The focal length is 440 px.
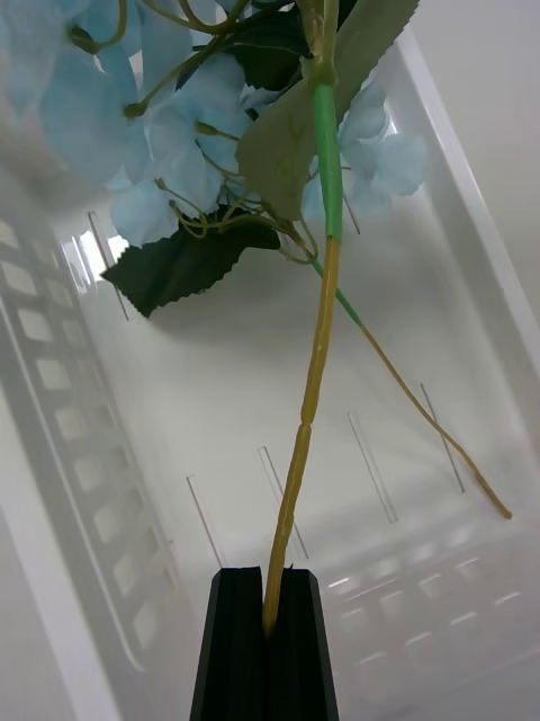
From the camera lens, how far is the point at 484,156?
0.30 meters

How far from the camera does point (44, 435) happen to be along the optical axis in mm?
191

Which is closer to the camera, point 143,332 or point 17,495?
point 17,495

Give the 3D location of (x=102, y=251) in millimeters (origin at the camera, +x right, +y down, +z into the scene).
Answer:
(-106, -70, 284)

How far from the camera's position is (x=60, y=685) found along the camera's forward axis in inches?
10.46

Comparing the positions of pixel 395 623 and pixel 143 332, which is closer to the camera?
pixel 395 623

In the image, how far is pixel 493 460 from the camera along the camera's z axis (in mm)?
283

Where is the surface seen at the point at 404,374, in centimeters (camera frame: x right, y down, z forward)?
(8.9, 0.9, 28.6)

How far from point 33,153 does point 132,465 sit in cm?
19.8

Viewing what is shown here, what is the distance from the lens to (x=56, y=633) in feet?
0.56

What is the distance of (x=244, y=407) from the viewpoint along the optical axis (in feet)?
0.92

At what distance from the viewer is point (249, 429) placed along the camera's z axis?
27.9 centimetres

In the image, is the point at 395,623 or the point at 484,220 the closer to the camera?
the point at 395,623

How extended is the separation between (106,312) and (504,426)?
0.878 ft

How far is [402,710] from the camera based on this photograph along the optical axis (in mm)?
186

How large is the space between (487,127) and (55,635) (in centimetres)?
38.0

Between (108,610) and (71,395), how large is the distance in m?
0.10
